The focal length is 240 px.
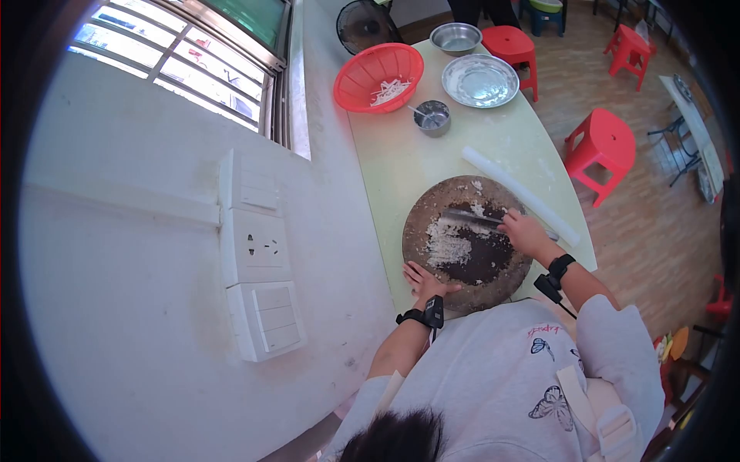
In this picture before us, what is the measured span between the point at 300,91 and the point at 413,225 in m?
0.485

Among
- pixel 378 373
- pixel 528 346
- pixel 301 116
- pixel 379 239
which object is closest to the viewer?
pixel 528 346

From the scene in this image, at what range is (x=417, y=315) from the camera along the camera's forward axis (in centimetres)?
42.3

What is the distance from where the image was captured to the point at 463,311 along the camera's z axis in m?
0.529

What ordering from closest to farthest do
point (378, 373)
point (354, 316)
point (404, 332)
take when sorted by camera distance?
point (378, 373) → point (404, 332) → point (354, 316)

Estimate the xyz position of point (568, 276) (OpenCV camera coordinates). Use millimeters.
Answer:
(325, 75, 304)

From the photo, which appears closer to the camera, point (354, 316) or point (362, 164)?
point (354, 316)

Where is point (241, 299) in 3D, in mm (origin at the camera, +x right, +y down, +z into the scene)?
(-142, 69, 208)

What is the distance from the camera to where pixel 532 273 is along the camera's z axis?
503mm

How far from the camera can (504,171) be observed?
55.4 centimetres

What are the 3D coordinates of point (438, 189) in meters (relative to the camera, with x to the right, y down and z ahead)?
(0.155, -0.111, 0.596)

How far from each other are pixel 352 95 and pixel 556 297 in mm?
811

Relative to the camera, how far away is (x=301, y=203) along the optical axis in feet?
1.280

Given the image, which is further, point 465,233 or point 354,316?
point 465,233

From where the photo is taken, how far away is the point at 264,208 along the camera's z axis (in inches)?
10.72

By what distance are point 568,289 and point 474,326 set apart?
183mm

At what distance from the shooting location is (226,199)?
9.29 inches

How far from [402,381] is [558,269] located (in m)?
0.325

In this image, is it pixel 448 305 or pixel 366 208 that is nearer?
pixel 448 305

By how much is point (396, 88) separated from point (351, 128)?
212mm

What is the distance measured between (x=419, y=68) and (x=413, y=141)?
0.768 feet

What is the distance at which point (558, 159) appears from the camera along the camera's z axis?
486mm

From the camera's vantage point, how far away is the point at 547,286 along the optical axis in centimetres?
35.4
